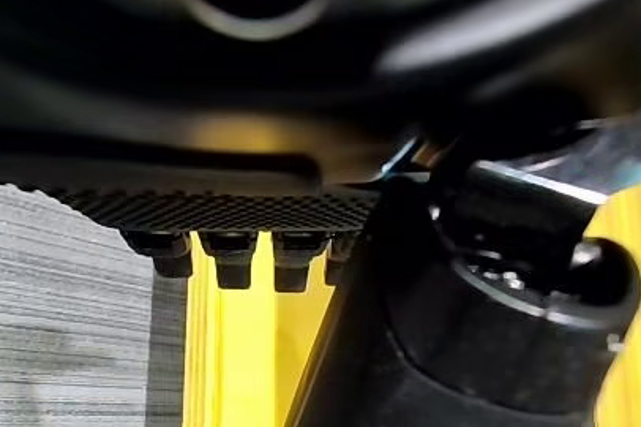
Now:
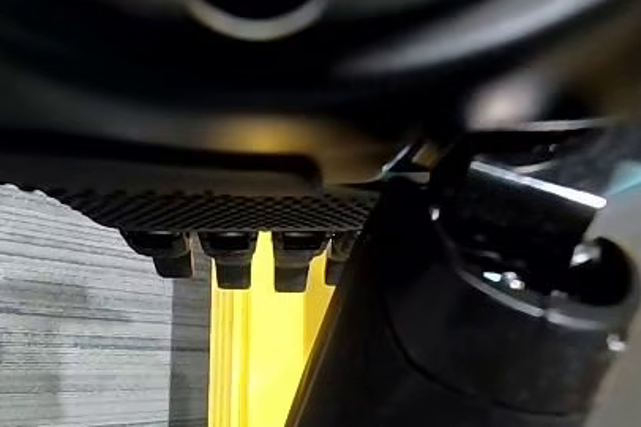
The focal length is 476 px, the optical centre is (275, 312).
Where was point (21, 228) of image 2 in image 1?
out of view
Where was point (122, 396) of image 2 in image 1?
out of view
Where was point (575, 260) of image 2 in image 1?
on the gripper
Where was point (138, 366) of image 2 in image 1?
out of view
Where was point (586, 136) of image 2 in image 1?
on the gripper
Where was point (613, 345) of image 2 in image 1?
on the gripper
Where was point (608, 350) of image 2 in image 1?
on the gripper
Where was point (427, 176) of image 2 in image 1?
on the gripper
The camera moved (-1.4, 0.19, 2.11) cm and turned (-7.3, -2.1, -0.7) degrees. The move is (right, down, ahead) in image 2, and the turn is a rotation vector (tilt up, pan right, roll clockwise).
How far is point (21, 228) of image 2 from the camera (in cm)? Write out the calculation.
In image 1: out of view, so can't triangulate
Estimated depth ~ 55.3 cm
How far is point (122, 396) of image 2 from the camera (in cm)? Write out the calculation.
In image 1: out of view, so can't triangulate
Estimated depth ~ 61.3 cm
